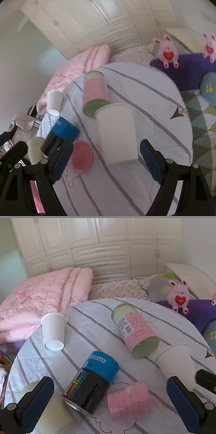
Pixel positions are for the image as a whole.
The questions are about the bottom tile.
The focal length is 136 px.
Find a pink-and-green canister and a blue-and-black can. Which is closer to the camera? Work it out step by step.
Pink-and-green canister: at (135, 332), depth ≈ 27.1 cm
Blue-and-black can: at (92, 380), depth ≈ 21.4 cm
Comparison: 21.4 < 27.1
Closer to the camera: blue-and-black can
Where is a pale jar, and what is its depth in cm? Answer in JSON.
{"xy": [52, 416], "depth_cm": 17.4}
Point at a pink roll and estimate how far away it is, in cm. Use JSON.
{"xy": [130, 400], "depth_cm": 18.6}
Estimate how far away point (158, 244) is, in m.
1.443
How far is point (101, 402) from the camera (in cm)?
23.9
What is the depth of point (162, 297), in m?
0.966
